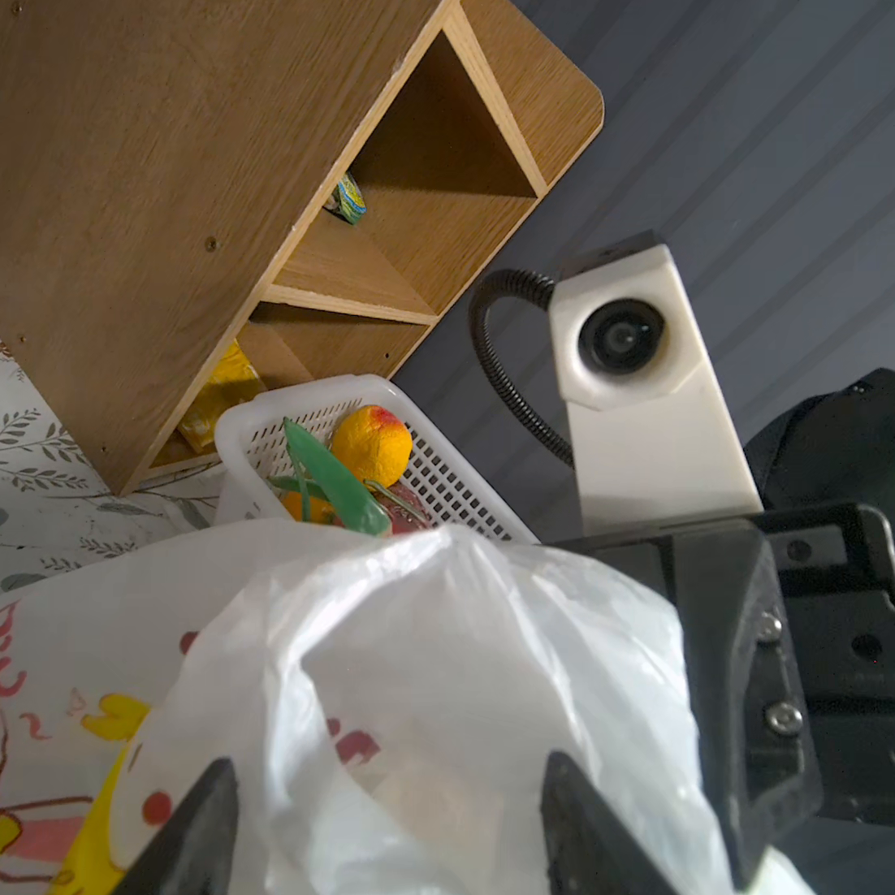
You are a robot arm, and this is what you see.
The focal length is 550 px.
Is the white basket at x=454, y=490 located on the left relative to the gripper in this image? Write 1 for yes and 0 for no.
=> 0
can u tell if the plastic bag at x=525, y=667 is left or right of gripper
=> Right.
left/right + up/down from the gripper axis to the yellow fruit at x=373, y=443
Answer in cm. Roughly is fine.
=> Left by 1 cm; down by 9 cm.
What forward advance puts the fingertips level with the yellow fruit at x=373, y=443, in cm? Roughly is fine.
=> Roughly 35 cm.
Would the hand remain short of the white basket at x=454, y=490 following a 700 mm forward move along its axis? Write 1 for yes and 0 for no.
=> 0
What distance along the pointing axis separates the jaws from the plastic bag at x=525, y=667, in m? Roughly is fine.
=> Roughly 0.01 m.
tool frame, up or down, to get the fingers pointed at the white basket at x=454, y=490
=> Down.
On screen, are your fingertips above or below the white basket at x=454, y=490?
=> Below.
